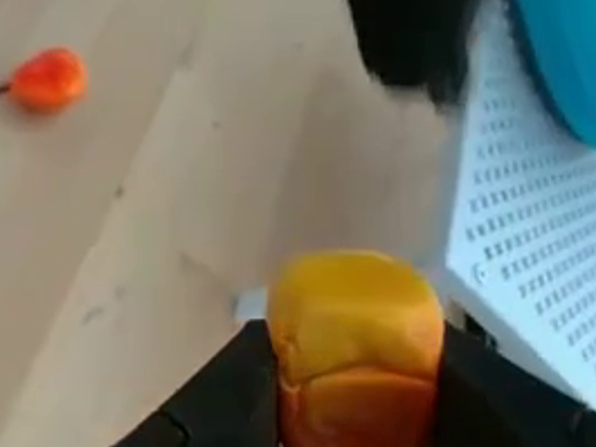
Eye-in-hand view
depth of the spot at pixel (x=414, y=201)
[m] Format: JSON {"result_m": 0.554}
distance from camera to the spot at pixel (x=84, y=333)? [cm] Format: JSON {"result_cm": 32.3}
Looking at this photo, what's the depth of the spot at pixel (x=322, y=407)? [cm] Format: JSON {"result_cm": 8.9}
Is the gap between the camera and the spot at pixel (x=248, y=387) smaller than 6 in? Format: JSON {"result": true}
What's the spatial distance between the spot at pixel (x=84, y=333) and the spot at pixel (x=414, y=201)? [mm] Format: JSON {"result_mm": 303}
